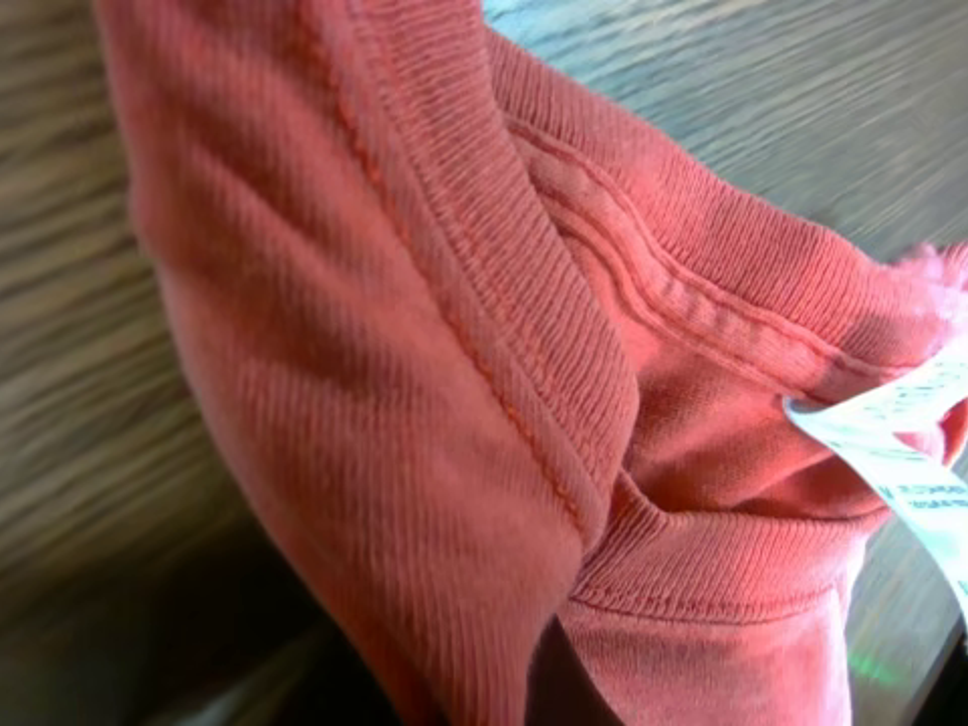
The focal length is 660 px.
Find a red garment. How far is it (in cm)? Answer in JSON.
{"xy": [507, 323], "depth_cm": 8.2}
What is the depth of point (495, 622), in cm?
7.1
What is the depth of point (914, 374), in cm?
14.3
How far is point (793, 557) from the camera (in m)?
0.12
